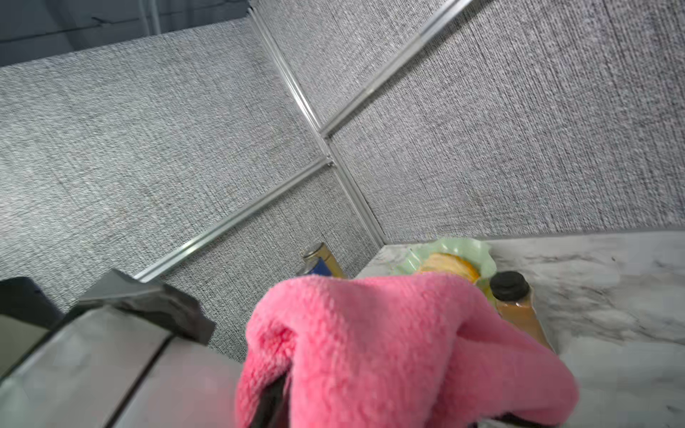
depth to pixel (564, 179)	18.1 in.
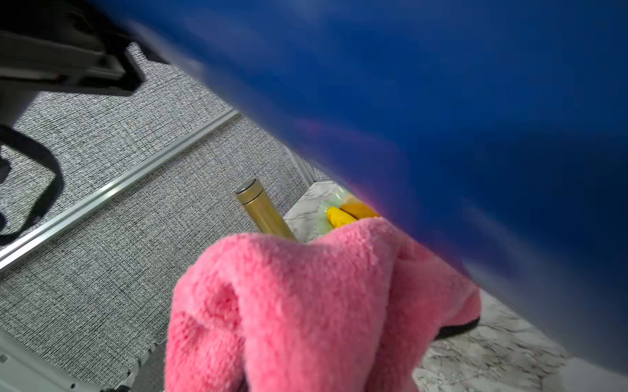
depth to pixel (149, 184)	24.5 in.
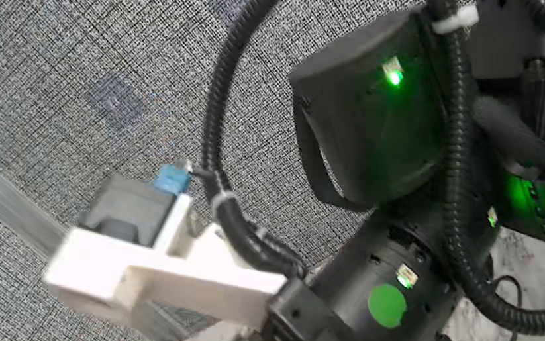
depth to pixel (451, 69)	6.7 in.
